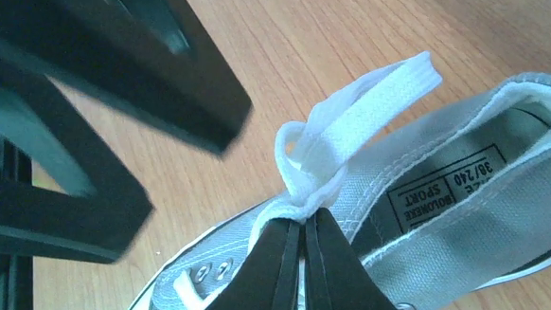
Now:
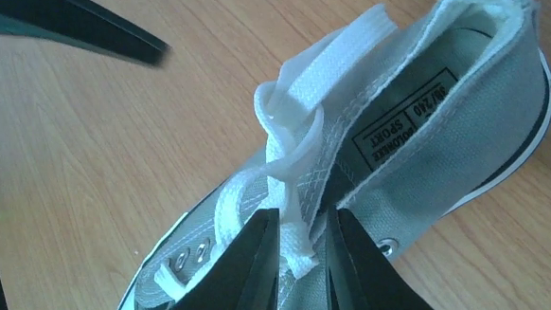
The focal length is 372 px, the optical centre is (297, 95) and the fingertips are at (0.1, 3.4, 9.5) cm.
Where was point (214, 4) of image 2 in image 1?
[278, 35]
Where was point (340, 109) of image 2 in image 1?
[382, 166]
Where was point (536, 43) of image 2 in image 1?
out of view
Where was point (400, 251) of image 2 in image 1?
out of view
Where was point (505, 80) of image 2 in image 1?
out of view
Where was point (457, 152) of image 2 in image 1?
[492, 234]
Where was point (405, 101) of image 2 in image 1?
[447, 168]
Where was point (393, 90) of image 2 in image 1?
[437, 157]
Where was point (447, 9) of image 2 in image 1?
[505, 95]
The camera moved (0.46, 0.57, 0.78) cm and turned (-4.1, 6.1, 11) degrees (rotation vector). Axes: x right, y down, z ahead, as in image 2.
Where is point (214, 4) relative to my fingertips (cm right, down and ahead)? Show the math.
Same point in image 1: (278, 35)
Lens distortion: small, but the parallax is too slight for a reliable depth
Depth ≈ 24.0 cm
Right of the camera = (x − centre x) × depth / focal length = (214 − 297) × 24.0 / 372 = -5.4 cm
Down from the camera = (y − centre y) × depth / focal length = (4 − 95) × 24.0 / 372 = -5.9 cm
Offset = (right, down, depth) − fingertips = (-5.4, -5.9, 24.0) − (0.1, 3.4, 9.5) = (-5.5, -9.3, 14.5) cm
Between the fingers? no
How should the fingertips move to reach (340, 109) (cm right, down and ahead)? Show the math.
Same point in image 1: (382, 166)
Lens distortion: small
With the camera's turn undone = (382, 166) rotated by (4.1, -6.1, -11) degrees = (350, 125)
Disparity in y = 125 − 109 = 16 px
Pixels from centre = 125 − 95 = 30 px
Depth = (focal length × move down − pixels from centre × move ahead) / disparity = (372 × 0.57 − 30 × 0.78) / 16 = (212.04 − 23.4) / 16 = 188.64 / 16 = 11.8 cm
Right of the camera = (x − centre x) × depth / focal length = (340 − 297) × 11.8 / 372 = 1.4 cm
Down from the camera = (y − centre y) × depth / focal length = (109 − 95) × 11.8 / 372 = 0.4 cm
Offset = (right, down, depth) − fingertips = (1.4, 0.4, 11.8) − (0.1, 3.4, 9.5) = (1.3, -3.0, 2.3) cm
Between the fingers? no
